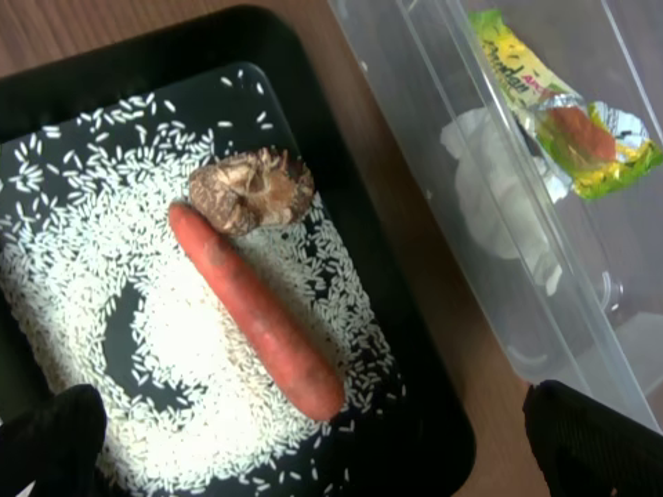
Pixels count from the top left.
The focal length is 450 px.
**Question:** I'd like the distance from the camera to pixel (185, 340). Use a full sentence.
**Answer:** The distance between the lens and pixel (185, 340) is 23.3 centimeters.

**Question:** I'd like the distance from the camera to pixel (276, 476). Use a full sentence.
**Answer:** The distance between the lens and pixel (276, 476) is 24.6 centimeters.

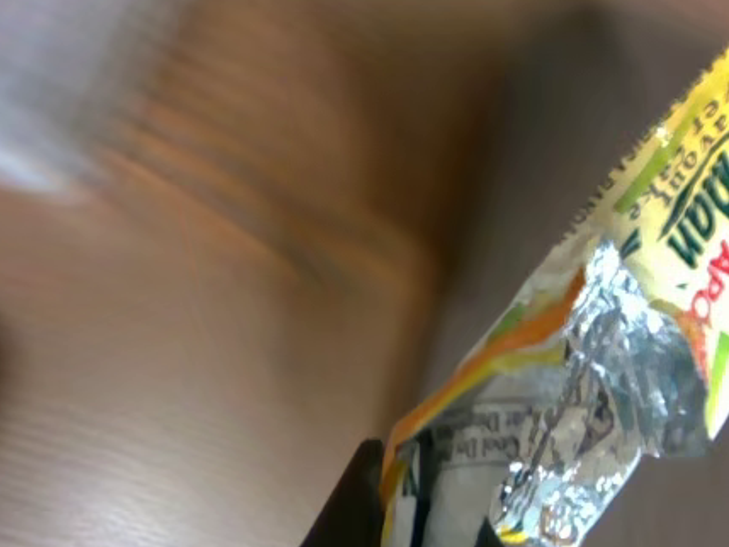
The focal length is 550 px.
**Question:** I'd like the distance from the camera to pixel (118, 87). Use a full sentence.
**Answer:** The distance between the lens and pixel (118, 87) is 21.0 centimeters.

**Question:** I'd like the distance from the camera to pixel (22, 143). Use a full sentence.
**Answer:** The distance between the lens and pixel (22, 143) is 20.1 centimeters.

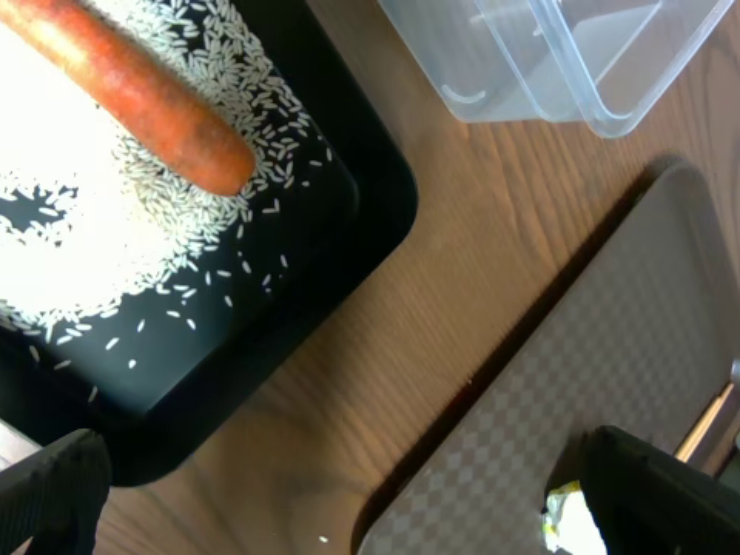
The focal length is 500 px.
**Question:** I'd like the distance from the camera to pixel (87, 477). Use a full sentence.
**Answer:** The distance between the lens and pixel (87, 477) is 8.5 centimeters.

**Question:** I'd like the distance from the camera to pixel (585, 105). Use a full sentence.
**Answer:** The distance between the lens and pixel (585, 105) is 21.0 centimeters.

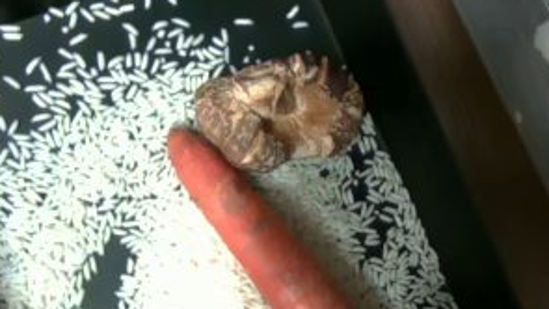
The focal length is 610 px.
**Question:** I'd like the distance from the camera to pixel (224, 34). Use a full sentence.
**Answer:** The distance between the lens and pixel (224, 34) is 25.2 centimeters.

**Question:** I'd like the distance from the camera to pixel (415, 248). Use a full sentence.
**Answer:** The distance between the lens and pixel (415, 248) is 25.6 centimeters.

